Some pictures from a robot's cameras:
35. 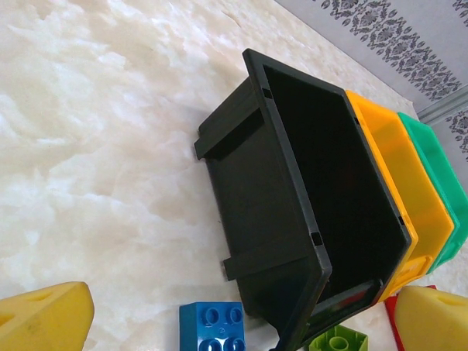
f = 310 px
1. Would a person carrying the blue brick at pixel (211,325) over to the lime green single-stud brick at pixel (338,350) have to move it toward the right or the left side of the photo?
right
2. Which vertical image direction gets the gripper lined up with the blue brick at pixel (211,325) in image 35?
down
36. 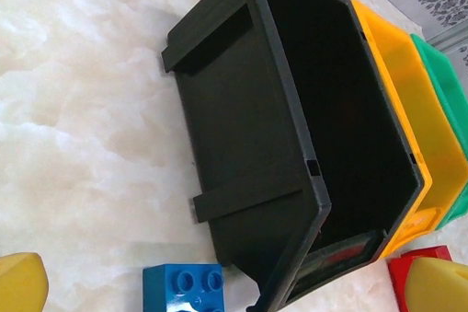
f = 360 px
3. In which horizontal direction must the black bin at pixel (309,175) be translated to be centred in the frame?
left
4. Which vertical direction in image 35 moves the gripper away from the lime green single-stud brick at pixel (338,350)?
up
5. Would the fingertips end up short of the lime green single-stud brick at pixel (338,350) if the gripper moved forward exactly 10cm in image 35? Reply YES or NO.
NO
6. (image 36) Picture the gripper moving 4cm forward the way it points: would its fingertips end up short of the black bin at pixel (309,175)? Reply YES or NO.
YES
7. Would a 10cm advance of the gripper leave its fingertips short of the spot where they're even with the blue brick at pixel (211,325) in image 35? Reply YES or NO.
NO
